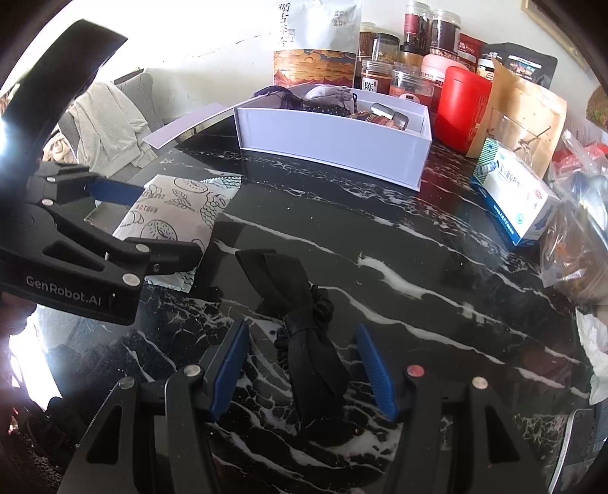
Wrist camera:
[request] So how far away from us is the spot at pixel column 345, row 87 in this picture, in millimeters? A rough figure will do. Number only.
[reply] 288
[request] the camera and the spot at pixel column 276, row 382 less than 57 millimetres apart? True or false?
[reply] false
[request] Can you see whether the spot at pixel column 284, row 78 or the black bow at column 304, row 342 is farther from the camera?
[reply] spot at pixel column 284, row 78
[request] Less than 400 millimetres from the camera: is that where the spot at pixel column 146, row 149 is? True or false?
[reply] false
